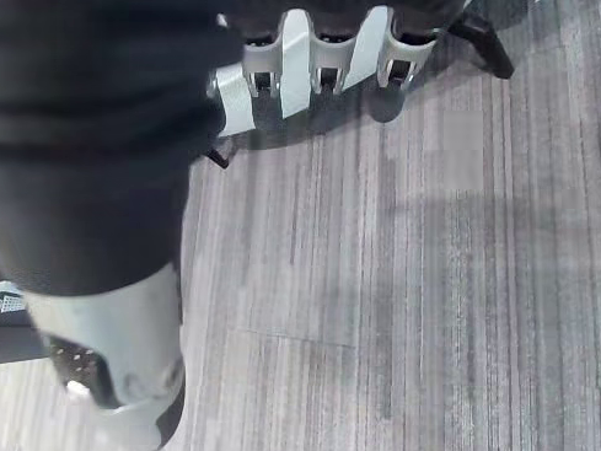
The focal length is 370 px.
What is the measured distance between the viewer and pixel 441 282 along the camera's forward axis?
0.600 meters

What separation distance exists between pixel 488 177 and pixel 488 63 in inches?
7.64

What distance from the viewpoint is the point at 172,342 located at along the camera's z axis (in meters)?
0.068

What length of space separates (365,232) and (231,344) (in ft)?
1.282

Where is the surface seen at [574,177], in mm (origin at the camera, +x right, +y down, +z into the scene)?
(375, -66, 535)

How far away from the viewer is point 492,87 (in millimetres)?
627

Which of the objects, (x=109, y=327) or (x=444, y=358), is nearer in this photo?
(x=109, y=327)

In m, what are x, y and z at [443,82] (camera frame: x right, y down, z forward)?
(0.252, -0.254, 0.679)

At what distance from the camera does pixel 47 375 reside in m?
1.255

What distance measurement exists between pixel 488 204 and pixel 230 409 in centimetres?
63.4

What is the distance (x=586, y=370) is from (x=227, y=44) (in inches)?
23.19

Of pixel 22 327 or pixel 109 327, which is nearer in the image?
pixel 109 327

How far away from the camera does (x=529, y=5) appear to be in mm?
623

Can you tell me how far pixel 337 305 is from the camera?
27.38 inches

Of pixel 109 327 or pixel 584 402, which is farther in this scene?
pixel 584 402

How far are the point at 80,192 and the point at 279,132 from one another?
0.878 metres

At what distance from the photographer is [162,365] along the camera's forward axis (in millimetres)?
66

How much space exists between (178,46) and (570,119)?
25.86 inches

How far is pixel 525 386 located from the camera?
0.509 metres

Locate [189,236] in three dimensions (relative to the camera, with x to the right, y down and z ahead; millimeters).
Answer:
(-308, 31, 1011)

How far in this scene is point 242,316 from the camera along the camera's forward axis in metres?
0.821

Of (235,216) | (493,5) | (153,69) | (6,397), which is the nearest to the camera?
(153,69)

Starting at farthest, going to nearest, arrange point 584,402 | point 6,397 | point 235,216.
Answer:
point 6,397, point 235,216, point 584,402
